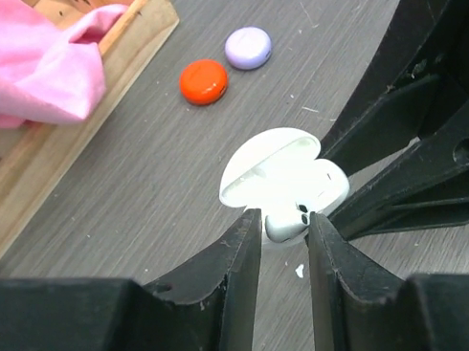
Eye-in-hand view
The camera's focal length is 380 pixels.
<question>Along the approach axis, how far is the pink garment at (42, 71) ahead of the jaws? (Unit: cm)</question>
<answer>18.3 cm.</answer>
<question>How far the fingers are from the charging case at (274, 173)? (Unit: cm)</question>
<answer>1.9 cm.</answer>
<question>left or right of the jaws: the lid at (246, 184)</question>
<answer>Left.</answer>
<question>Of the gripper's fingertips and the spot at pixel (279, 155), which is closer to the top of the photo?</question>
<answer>The spot at pixel (279, 155).</answer>
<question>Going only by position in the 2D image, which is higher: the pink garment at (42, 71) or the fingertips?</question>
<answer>The pink garment at (42, 71).</answer>
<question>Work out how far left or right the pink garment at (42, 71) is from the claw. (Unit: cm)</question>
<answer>20.5 cm left.</answer>
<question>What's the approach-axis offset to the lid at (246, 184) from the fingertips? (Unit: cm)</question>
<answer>1.5 cm.</answer>
